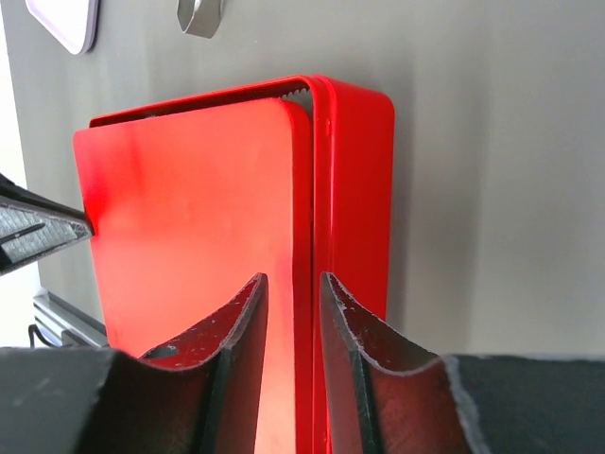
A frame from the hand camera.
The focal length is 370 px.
does the camera sit more than 38cm from the point at x=492, y=340
Answer in JSON. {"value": false}
which of the point at x=16, y=177 and the point at x=550, y=121 does the camera see from farther away
Answer in JSON. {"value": "point at x=16, y=177"}
whats closer to the camera the point at x=146, y=224 or the point at x=293, y=229
Answer in JSON. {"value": "point at x=293, y=229"}
The point at x=483, y=200 to the point at x=16, y=177, how far (centimeters)? Answer in JSON. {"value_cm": 87.4}
From the camera, how far is the point at x=483, y=200 (centimeters)? Answer in JSON. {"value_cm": 17.5}
Could you estimate how far the point at x=515, y=18 is from the camera (centimeters)? Answer in JSON. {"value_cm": 15.6}
I'm wondering how far the point at x=550, y=121 is from the point at x=492, y=340. (Unit: centimeters) Answer in JSON. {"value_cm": 10.4}
